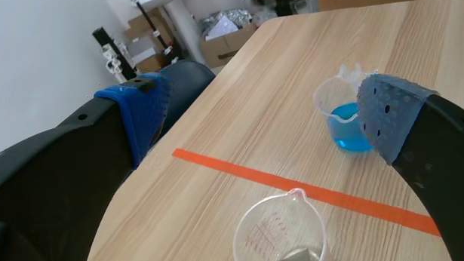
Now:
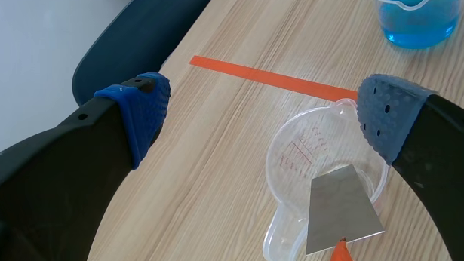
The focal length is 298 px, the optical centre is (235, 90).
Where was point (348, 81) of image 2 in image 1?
[306, 175]
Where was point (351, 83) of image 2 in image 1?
[308, 177]
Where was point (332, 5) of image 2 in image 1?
[294, 113]
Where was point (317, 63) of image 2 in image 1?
[281, 160]
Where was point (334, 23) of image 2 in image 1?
[296, 128]
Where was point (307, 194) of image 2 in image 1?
out of view
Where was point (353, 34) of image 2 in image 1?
[310, 137]
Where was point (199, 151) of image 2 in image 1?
[174, 237]
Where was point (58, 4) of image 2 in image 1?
[48, 92]
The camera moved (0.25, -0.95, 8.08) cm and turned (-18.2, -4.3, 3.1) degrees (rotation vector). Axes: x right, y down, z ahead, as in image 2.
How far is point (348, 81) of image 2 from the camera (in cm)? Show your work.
Match in image 1: (306, 175)
Lens distortion: small
Corrected for the turn = (306, 175) rotated by (18.2, 4.3, -3.1) degrees = (329, 74)
Parallax in x = 329 - 348 = -19 px
Pixels from centre = 329 - 235 = 94 px
Depth = (focal length * move right - pixels from centre * move ahead) / parallax = (298 * 0.25 - 94 * 8.08) / (-19) = (74.5 - 759.52) / (-19) = -685.02 / (-19) = 36.1 cm
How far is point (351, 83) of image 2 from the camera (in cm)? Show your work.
Match in image 1: (308, 177)
Lens distortion: small
Corrected for the turn = (308, 177) rotated by (18.2, 4.3, -3.1) degrees = (331, 76)
Parallax in x = 331 - 351 = -20 px
Pixels from centre = 331 - 235 = 96 px
Depth = (focal length * move right - pixels from centre * move ahead) / parallax = (298 * 0.25 - 96 * 8.08) / (-20) = (74.5 - 775.68) / (-20) = -701.18 / (-20) = 35.1 cm
